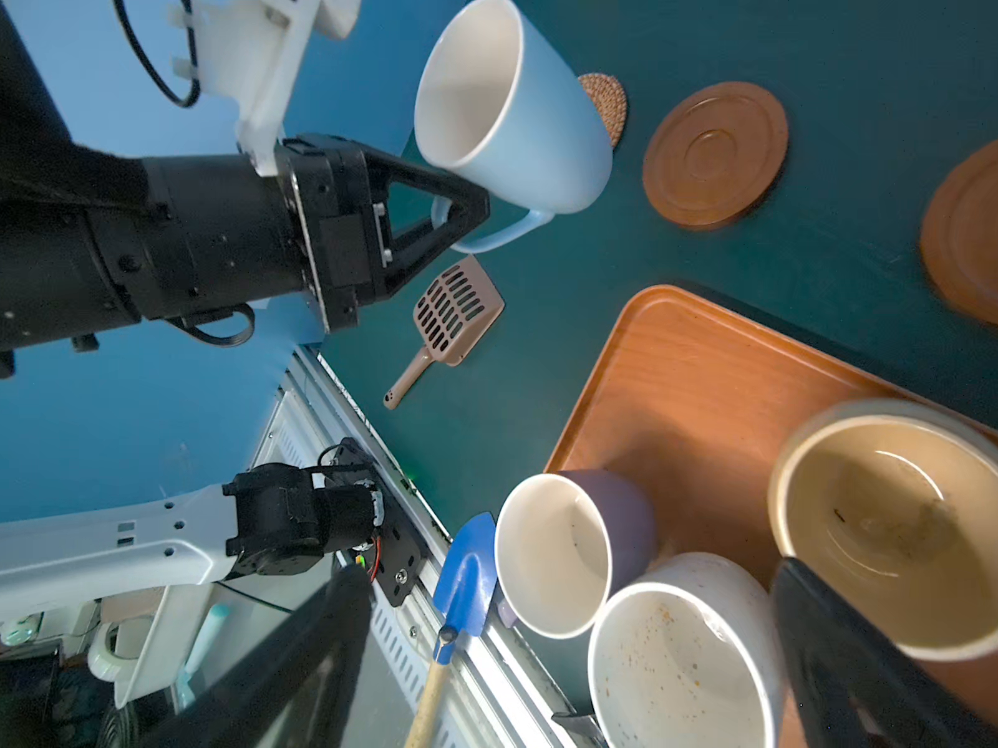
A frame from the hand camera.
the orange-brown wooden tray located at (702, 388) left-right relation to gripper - right
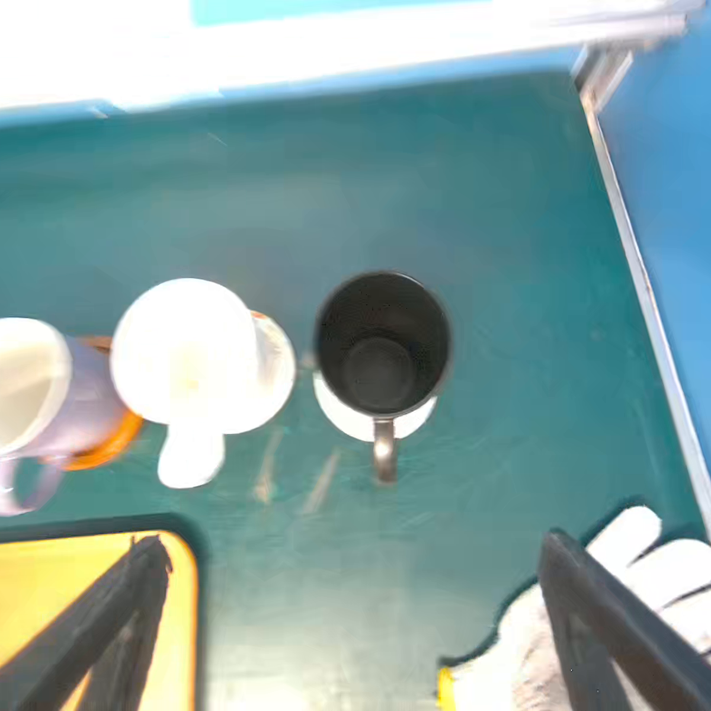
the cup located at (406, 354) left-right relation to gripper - right
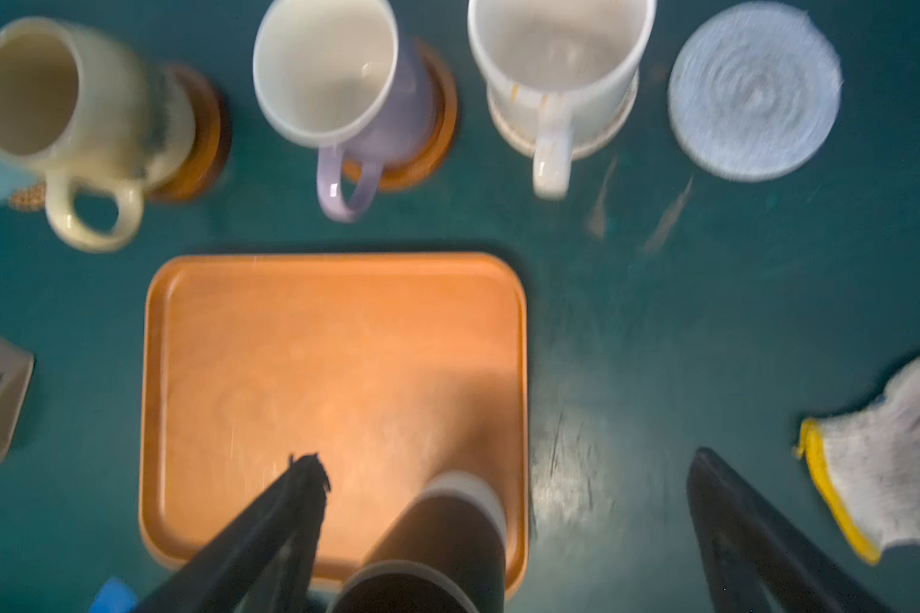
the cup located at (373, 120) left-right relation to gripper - left
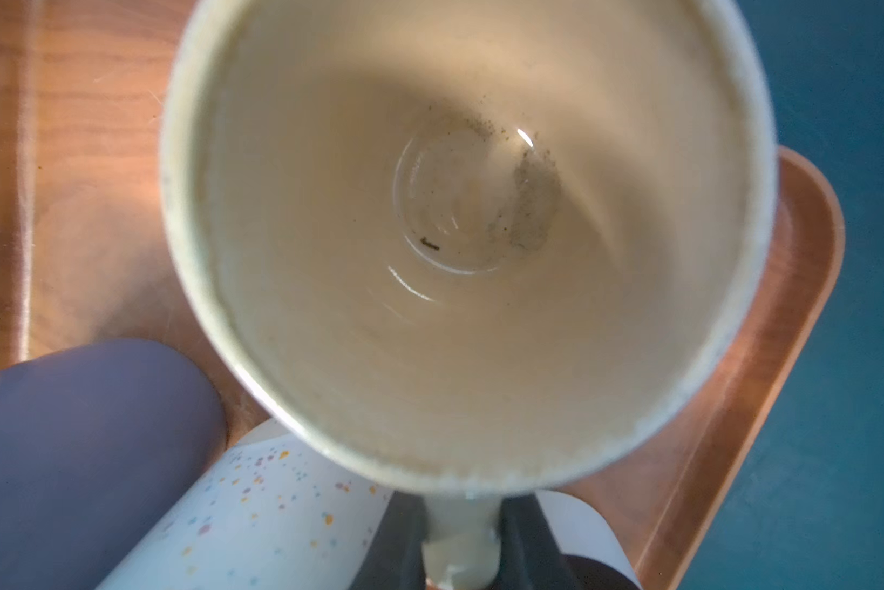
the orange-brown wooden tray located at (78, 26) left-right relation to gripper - left
